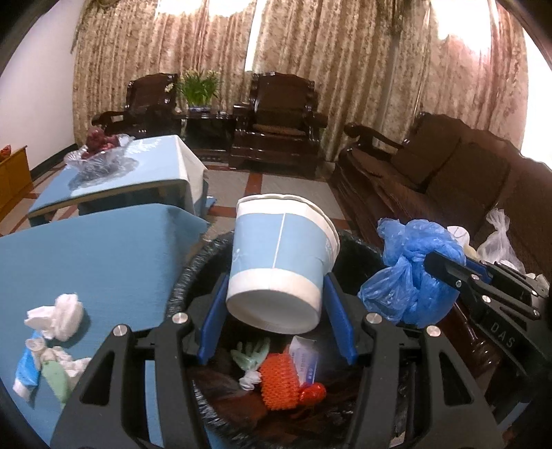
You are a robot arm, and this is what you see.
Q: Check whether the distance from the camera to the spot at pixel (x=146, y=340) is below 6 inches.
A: yep
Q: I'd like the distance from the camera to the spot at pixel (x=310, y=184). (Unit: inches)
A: 71.9 inches
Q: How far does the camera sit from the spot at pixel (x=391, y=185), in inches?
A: 40.5 inches
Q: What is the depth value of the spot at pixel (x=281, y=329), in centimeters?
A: 10.8 centimeters
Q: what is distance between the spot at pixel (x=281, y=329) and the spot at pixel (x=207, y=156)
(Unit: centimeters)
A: 213.2 centimeters
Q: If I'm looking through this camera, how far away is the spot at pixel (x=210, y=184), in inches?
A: 62.1 inches
